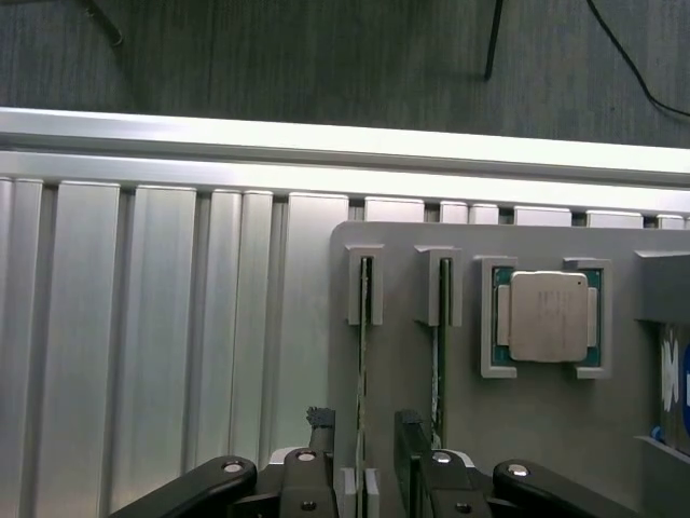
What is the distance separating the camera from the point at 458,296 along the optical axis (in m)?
0.192

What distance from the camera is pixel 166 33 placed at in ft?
3.481

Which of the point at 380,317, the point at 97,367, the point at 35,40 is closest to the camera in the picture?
the point at 380,317

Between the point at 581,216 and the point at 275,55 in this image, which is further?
the point at 275,55

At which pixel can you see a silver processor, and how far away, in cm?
(548,317), 20.2 cm

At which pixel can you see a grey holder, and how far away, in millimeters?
(518,431), 213 millimeters

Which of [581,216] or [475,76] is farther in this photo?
[475,76]

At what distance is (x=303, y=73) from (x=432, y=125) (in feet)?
1.161

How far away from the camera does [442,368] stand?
0.629 feet

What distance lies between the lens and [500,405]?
0.699ft

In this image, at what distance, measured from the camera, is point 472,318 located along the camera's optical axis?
8.37 inches

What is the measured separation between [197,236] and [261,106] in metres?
0.932

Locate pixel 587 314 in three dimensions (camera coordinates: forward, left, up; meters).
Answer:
(0.203, -0.117, -0.024)

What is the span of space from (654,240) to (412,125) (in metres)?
0.924

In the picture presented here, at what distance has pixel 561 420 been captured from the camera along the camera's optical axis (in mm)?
214

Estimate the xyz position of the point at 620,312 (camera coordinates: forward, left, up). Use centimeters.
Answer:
(21.8, -14.3, -2.5)

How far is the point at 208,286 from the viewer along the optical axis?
0.219 metres

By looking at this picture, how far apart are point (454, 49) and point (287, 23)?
1.430 ft

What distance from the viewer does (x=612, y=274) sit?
8.61 inches
